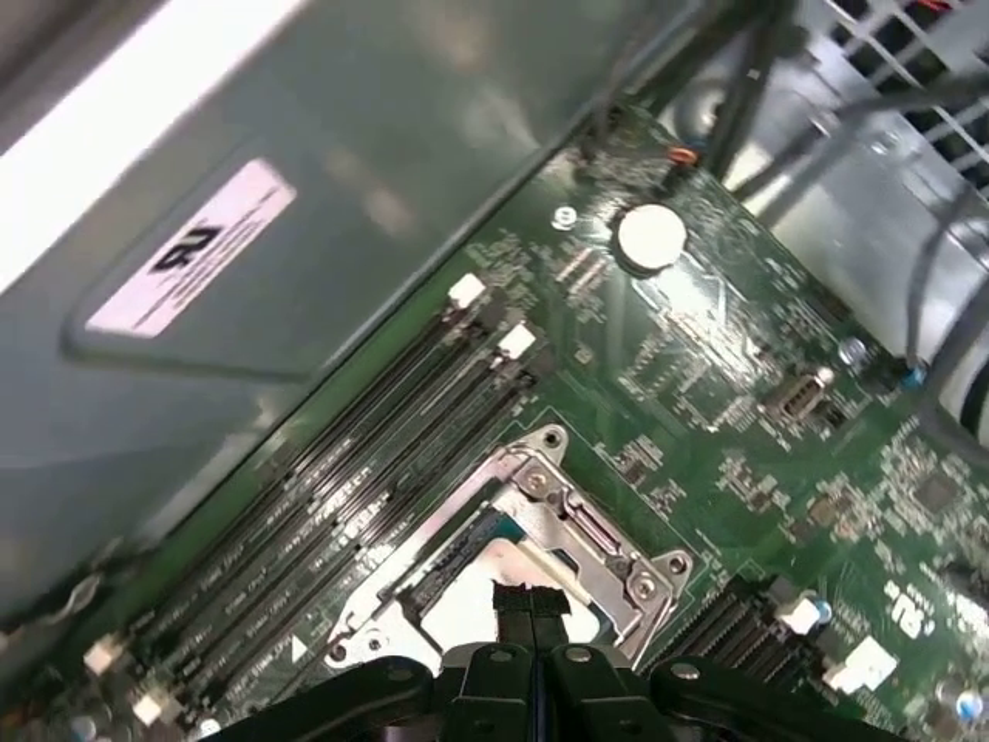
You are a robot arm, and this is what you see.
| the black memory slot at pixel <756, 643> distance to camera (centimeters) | 18.9 |
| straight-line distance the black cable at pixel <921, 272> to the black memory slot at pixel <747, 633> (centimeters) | 13.7 |
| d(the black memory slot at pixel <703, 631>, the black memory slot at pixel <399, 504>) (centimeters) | 10.3 |
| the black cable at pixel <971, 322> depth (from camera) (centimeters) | 14.8 |
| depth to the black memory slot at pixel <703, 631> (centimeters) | 19.1 |
